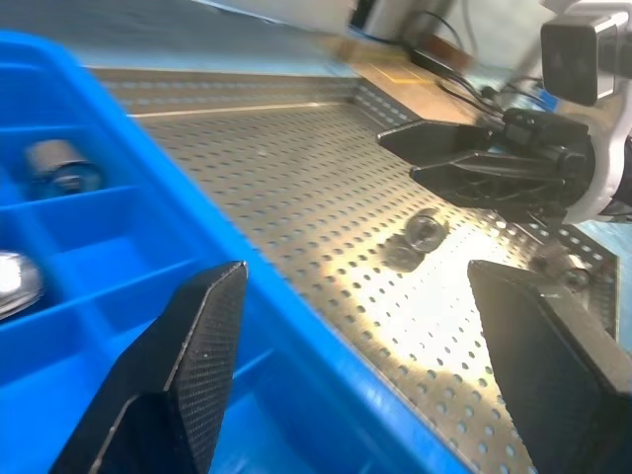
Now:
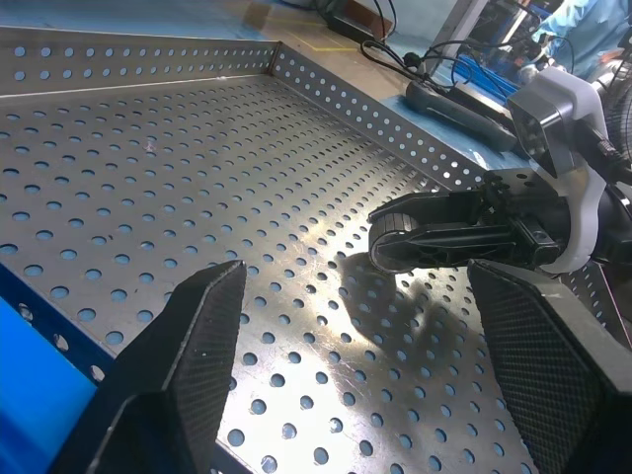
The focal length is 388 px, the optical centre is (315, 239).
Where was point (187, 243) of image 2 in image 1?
[281, 215]
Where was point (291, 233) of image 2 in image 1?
[352, 220]
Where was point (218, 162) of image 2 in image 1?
[304, 167]
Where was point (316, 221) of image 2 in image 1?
[373, 215]
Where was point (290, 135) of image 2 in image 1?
[362, 152]
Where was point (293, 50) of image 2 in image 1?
[373, 85]
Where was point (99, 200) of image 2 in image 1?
[230, 182]
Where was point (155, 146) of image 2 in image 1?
[264, 151]
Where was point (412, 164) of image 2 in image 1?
hidden
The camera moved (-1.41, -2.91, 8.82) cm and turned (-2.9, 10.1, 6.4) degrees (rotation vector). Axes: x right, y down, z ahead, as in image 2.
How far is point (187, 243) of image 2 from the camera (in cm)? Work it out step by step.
Same point in image 1: (281, 215)
Lens distortion: small
Corrected for the turn = (281, 215) rotated by (2.9, -10.1, -6.4) degrees = (206, 202)
Disparity in y = 202 - 243 = -41 px
Pixels from centre = 202 - 239 = -37 px
Depth = (focal length * move down - pixels from centre * move ahead) / disparity = (388 * (-2.91) - (-37) * 8.82) / (-41) = (-1129.08 - (-326.34)) / (-41) = -802.74 / (-41) = 19.6 cm
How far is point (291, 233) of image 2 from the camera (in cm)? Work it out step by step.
Same point in image 1: (352, 220)
Lens distortion: small
Corrected for the turn = (352, 220) rotated by (2.9, -10.1, -6.4) degrees = (280, 200)
Disparity in y = 200 - 233 = -33 px
Pixels from centre = 200 - 239 = -39 px
Depth = (focal length * move down - pixels from centre * move ahead) / disparity = (388 * (-2.91) - (-39) * 8.82) / (-33) = (-1129.08 - (-343.98)) / (-33) = -785.1 / (-33) = 23.8 cm
